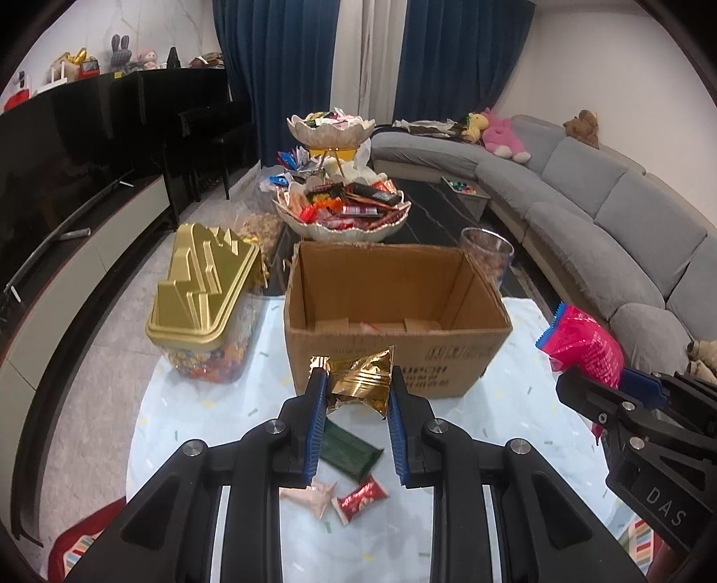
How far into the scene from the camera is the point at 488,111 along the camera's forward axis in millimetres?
1931

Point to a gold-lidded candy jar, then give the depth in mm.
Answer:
(201, 287), 304 mm

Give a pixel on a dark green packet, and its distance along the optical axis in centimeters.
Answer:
[349,449], 29.6 centimeters

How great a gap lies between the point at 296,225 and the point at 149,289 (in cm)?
106.7

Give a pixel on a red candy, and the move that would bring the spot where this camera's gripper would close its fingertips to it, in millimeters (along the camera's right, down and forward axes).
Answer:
(360, 491), offset (6, 169, 121)

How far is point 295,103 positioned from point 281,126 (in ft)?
0.85

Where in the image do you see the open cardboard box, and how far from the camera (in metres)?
[441, 363], 0.282 metres

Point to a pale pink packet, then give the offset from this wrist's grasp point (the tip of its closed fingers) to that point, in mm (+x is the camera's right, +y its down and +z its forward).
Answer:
(313, 493), offset (-43, 164, 108)

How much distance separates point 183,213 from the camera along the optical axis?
1.64 metres

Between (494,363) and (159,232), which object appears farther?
(159,232)

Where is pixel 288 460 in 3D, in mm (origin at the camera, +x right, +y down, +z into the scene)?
(-19, 44, 68)

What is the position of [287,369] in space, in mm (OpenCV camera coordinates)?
(-96, 92, 379)

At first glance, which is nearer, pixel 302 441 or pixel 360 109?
pixel 302 441

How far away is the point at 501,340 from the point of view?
0.863 feet

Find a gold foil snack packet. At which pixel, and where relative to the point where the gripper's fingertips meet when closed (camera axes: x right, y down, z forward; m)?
[358, 381], offset (0.002, -0.003, -0.019)

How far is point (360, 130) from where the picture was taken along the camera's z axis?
0.48 m

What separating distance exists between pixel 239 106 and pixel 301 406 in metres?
2.56

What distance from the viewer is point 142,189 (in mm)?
1049

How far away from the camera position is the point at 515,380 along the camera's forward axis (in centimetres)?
38.0

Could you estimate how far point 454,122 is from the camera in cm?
183.5

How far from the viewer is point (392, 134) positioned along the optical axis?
172.5 centimetres

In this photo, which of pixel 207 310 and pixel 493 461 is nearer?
pixel 493 461

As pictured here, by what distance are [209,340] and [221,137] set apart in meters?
1.90
